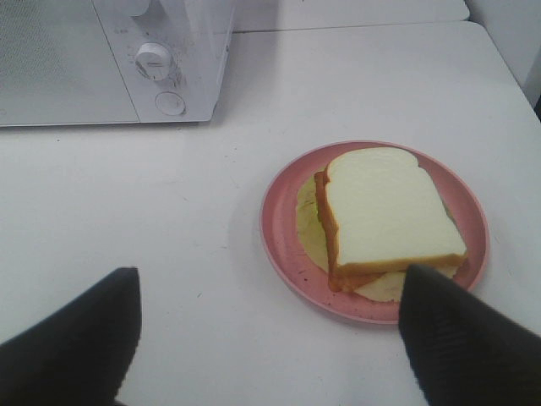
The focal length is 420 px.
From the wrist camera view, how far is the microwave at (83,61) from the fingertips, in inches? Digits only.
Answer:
17.5
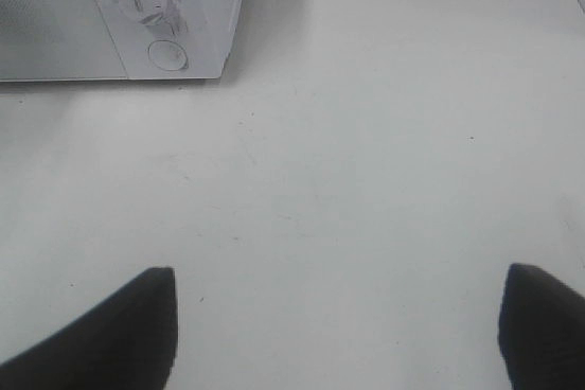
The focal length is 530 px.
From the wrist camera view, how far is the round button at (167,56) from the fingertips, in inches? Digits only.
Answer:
17.2
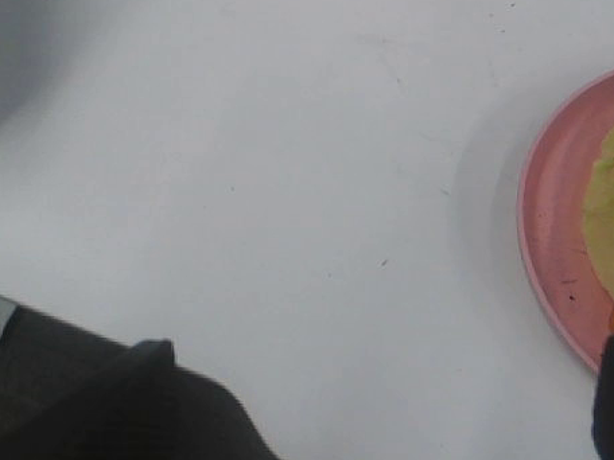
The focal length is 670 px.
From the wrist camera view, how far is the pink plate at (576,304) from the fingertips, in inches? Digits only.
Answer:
9.7
